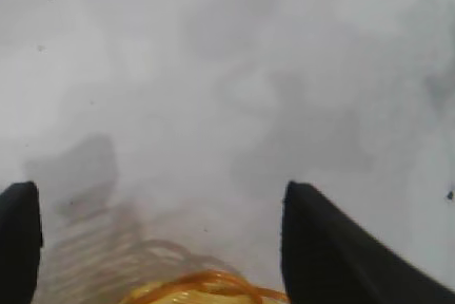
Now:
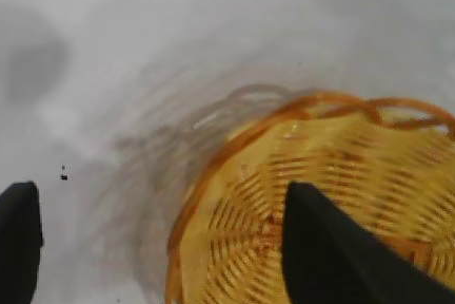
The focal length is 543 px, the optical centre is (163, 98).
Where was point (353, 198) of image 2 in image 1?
out of view
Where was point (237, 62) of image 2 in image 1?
[152, 217]
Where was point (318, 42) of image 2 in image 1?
[224, 217]
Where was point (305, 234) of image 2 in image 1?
on the gripper
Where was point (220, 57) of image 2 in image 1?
[139, 208]
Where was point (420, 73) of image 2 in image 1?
hidden
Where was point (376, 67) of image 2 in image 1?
[266, 251]
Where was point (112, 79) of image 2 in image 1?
hidden
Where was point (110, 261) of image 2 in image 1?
out of view
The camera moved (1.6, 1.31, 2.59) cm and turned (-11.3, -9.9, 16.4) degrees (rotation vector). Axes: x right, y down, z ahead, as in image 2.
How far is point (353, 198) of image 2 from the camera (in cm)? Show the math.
In image 1: out of view, so can't triangulate
Estimated depth ≈ 20.9 cm
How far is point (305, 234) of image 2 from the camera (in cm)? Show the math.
In image 1: it moves with the camera, so can't triangulate
Estimated depth ≈ 10.7 cm
